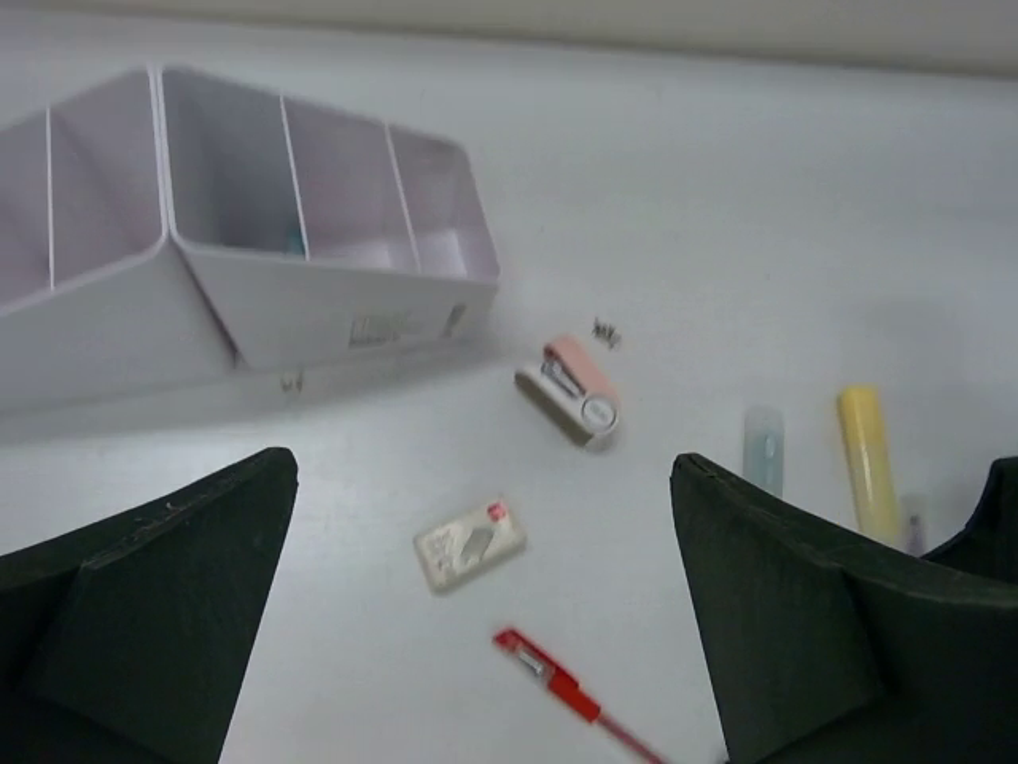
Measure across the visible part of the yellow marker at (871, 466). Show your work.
Real size ~ 2.4 cm
Edges: (850, 471), (888, 464)
Size in pixels = sqrt((888 - 850)**2 + (471 - 464)**2) = 39 px
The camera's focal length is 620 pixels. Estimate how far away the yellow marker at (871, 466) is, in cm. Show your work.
Distance from the camera = focal length * real size / size in pixels = 620 * 2.4 / 39 = 38.2 cm
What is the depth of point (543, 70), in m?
0.487
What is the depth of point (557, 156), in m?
0.457
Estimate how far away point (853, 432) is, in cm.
40.1
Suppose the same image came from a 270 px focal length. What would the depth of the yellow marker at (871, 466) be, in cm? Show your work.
Distance from the camera = focal length * real size / size in pixels = 270 * 2.4 / 39 = 16.6 cm
